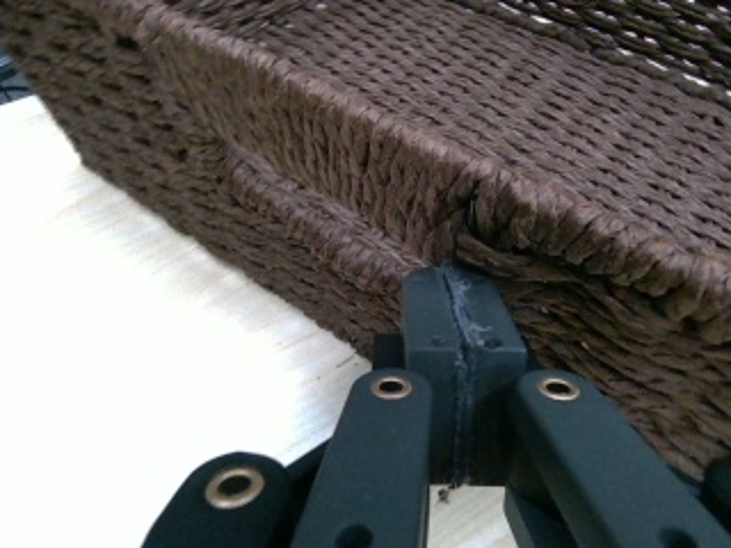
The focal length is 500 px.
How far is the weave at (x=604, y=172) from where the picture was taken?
around 23.4 cm
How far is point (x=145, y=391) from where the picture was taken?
around 19.6 cm
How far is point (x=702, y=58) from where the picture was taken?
around 26.3 cm
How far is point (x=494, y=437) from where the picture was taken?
around 8.0 cm
